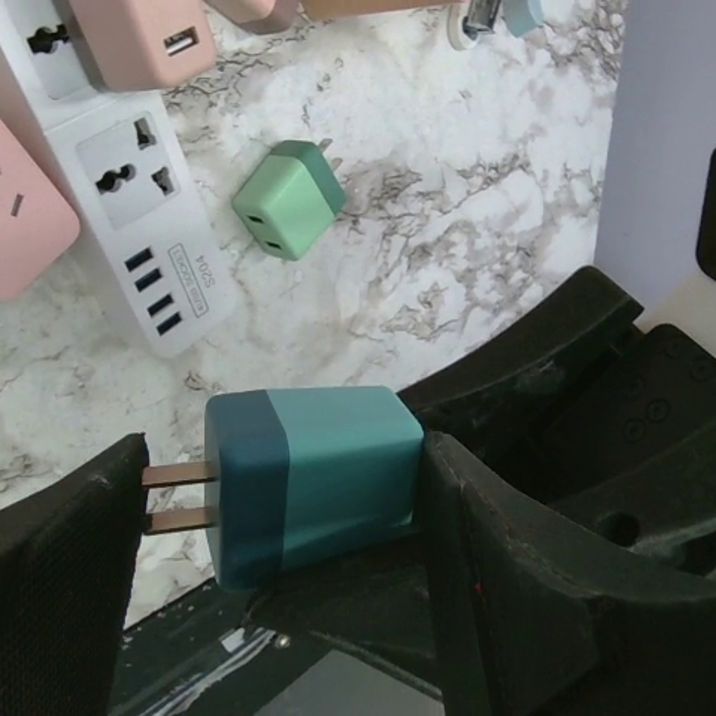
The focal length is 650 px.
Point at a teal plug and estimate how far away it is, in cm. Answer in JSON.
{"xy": [288, 202], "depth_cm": 30.7}
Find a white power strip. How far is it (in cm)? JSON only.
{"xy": [96, 134], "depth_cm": 23.0}
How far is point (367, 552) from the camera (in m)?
0.145
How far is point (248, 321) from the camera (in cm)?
34.5
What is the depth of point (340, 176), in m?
0.365
